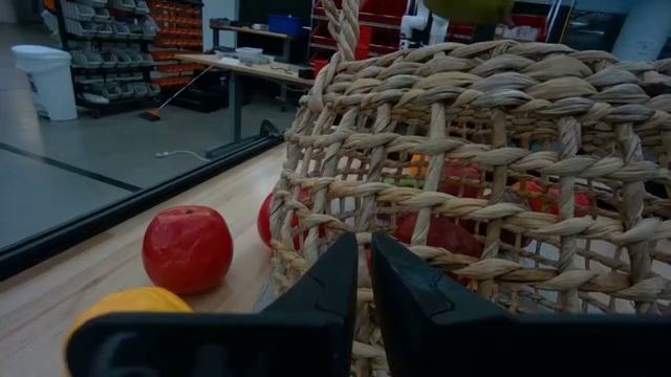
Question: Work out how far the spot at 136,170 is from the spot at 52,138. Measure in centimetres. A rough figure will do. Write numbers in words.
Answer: Eighty-three centimetres

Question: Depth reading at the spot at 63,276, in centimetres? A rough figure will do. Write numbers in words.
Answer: Thirty centimetres

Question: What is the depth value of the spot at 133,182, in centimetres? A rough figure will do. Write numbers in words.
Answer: Two hundred eight centimetres

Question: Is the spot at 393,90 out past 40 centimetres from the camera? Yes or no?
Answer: No

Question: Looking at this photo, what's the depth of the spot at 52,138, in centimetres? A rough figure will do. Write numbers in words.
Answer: Two hundred forty-seven centimetres

